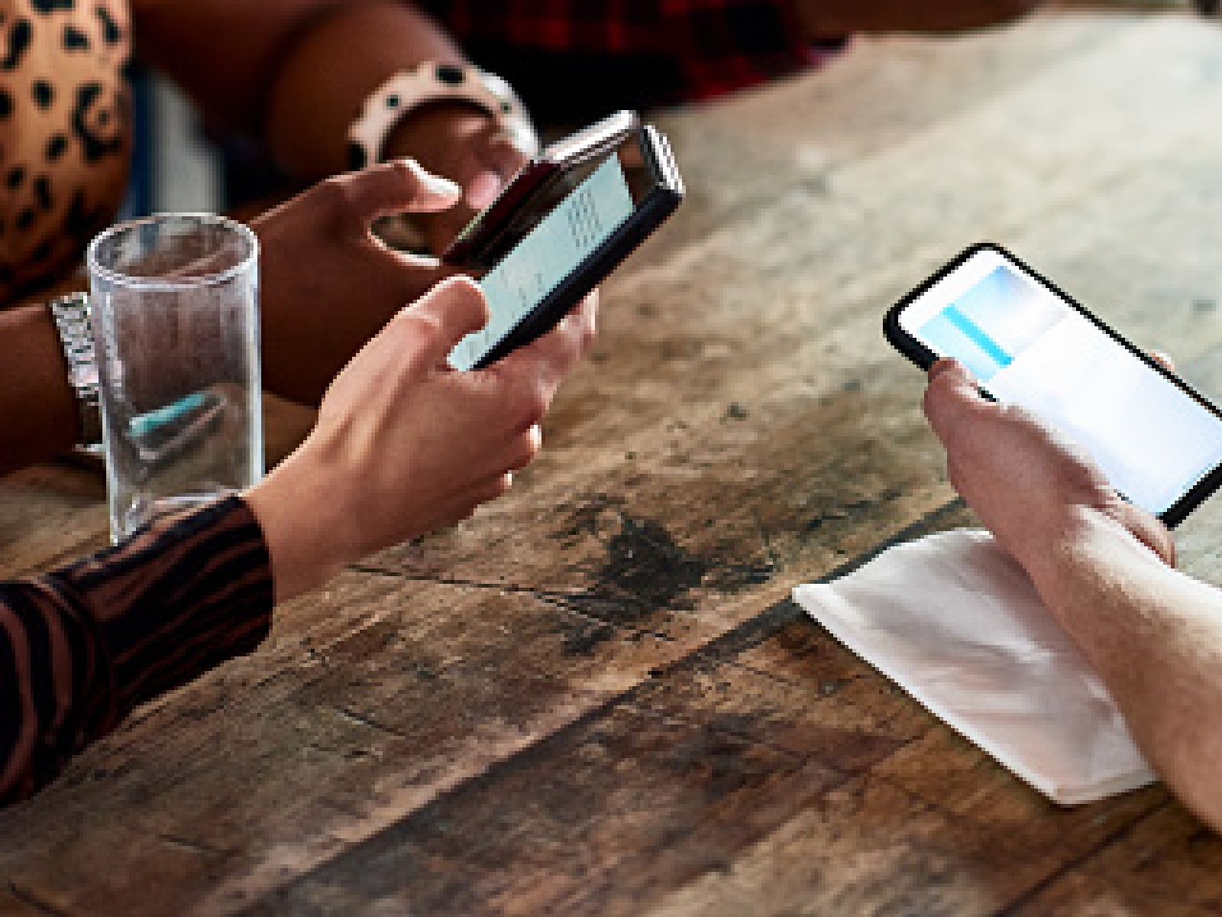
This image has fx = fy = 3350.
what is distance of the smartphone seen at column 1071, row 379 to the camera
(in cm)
130.6
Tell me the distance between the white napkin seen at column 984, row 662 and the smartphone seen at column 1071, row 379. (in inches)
5.9
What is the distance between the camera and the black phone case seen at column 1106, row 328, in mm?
1329
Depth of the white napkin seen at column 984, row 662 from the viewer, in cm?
119.9
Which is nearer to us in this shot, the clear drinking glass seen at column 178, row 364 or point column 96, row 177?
clear drinking glass seen at column 178, row 364
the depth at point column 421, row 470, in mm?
1220
